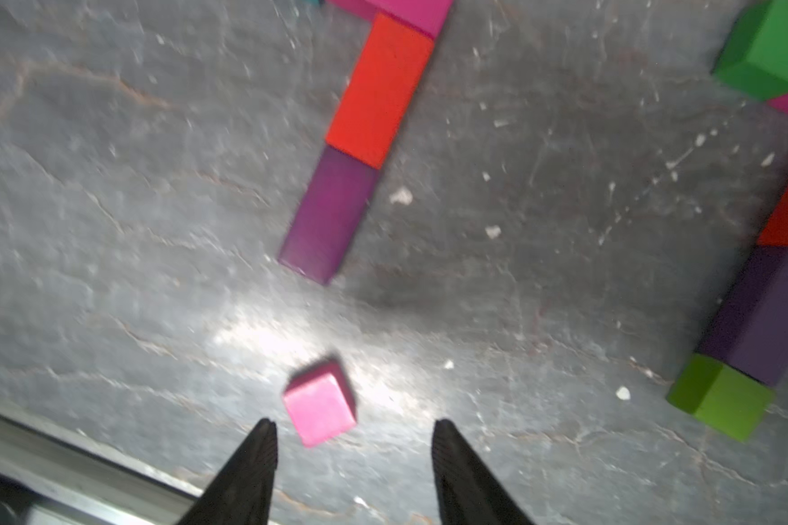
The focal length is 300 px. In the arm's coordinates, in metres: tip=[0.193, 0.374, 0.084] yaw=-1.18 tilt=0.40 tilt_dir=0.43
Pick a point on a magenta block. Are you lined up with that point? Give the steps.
Magenta block: at (318, 400)
Spot straight below the gripper: (365, 348)
Error right in the picture ≈ -0.024 m
Error up in the picture ≈ -0.021 m
Picture right, in the arm's axes = (cos(yaw), sin(yaw)) = (cos(-1.18), sin(-1.18)) = (0.381, -0.925)
Picture up, in the arm's axes = (-sin(yaw), cos(yaw)) = (0.925, 0.381)
Move = error right × picture right + error up × picture up = -0.024 × (0.381, -0.925) + (-0.021) × (0.925, 0.381) = (-0.029, 0.014) m
Target = tip + move = (0.193, 0.374) + (-0.029, 0.014) = (0.164, 0.388) m
Length of the move = √((-0.029)² + 0.014²) = 0.032 m
Lined up (within 0.02 m)? 0.032 ≥ 0.02, so no
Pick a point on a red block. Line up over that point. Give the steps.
Red block: at (396, 52)
Spot straight below the gripper: (365, 348)
Error right in the picture ≈ 0.014 m
Error up in the picture ≈ 0.138 m
Picture right, in the arm's axes = (cos(yaw), sin(yaw)) = (cos(-1.18), sin(-1.18)) = (0.381, -0.925)
Picture up, in the arm's axes = (-sin(yaw), cos(yaw)) = (0.925, 0.381)
Move = error right × picture right + error up × picture up = 0.014 × (0.381, -0.925) + 0.138 × (0.925, 0.381) = (0.133, 0.040) m
Target = tip + move = (0.193, 0.374) + (0.133, 0.040) = (0.326, 0.414) m
Length of the move = √(0.133² + 0.040²) = 0.139 m
Already lined up (within 0.02 m)? 0.139 ≥ 0.02, so no
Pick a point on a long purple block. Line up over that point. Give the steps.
Long purple block: at (342, 183)
Spot straight below the gripper: (365, 348)
Error right in the picture ≈ -0.011 m
Error up in the picture ≈ 0.081 m
Picture right, in the arm's axes = (cos(yaw), sin(yaw)) = (cos(-1.18), sin(-1.18)) = (0.381, -0.925)
Picture up, in the arm's axes = (-sin(yaw), cos(yaw)) = (0.925, 0.381)
Move = error right × picture right + error up × picture up = -0.011 × (0.381, -0.925) + 0.081 × (0.925, 0.381) = (0.071, 0.041) m
Target = tip + move = (0.193, 0.374) + (0.071, 0.041) = (0.264, 0.415) m
Length of the move = √(0.071² + 0.041²) = 0.082 m
Already lined up (within 0.02 m)? 0.082 ≥ 0.02, so no
